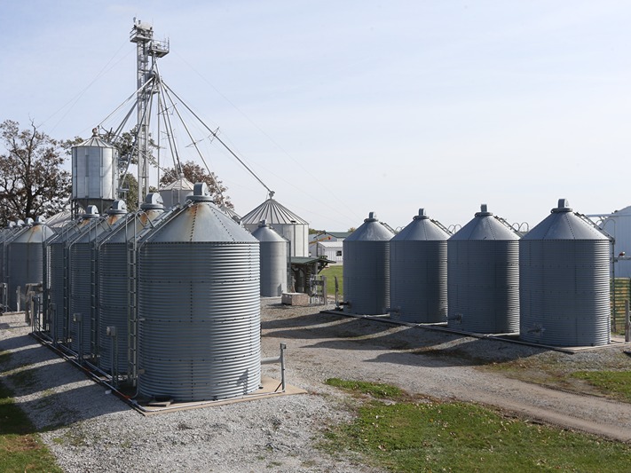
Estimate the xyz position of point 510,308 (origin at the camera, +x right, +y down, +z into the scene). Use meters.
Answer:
(8.04, 2.96, 25.90)

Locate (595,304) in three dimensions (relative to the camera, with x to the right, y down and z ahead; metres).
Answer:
(10.03, 2.45, 22.64)

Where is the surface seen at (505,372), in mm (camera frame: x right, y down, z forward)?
(6096, 4361, 20196)

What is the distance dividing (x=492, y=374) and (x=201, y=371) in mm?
9692

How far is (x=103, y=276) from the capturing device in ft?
58.5

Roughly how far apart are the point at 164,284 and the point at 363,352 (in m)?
10.6

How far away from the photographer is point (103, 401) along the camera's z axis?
1503cm

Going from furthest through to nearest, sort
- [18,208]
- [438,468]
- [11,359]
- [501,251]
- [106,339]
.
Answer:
1. [18,208]
2. [501,251]
3. [11,359]
4. [106,339]
5. [438,468]

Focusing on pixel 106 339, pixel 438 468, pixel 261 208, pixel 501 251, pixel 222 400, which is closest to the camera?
pixel 438 468

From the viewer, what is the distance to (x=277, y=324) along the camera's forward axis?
103 feet

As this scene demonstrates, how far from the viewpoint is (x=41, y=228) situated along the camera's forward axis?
35.0 meters

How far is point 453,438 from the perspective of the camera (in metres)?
13.1

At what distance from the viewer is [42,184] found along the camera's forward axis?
226 ft

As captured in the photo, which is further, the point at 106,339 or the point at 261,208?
the point at 261,208

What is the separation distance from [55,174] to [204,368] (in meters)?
61.9

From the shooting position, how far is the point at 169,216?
15.8 meters

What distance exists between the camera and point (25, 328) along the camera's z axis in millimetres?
27542

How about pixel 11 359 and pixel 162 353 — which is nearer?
pixel 162 353

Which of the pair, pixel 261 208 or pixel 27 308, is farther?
pixel 261 208

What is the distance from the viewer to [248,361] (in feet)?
50.2

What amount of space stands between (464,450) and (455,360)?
987 centimetres

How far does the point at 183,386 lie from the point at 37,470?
3946 millimetres

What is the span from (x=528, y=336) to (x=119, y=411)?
51.4 ft
